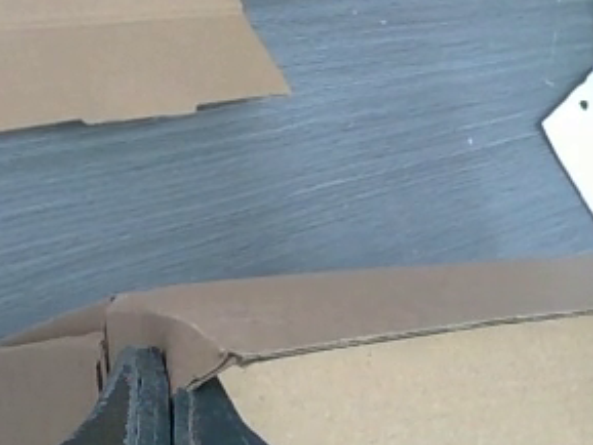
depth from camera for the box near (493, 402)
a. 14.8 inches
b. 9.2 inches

b

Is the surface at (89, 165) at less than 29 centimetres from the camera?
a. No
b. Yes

a

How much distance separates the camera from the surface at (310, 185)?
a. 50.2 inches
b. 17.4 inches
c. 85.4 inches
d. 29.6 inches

b

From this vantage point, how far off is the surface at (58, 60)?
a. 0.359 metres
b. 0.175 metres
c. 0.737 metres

a

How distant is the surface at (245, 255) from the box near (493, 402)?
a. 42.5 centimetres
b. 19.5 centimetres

b

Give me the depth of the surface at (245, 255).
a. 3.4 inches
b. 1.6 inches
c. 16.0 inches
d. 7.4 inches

c

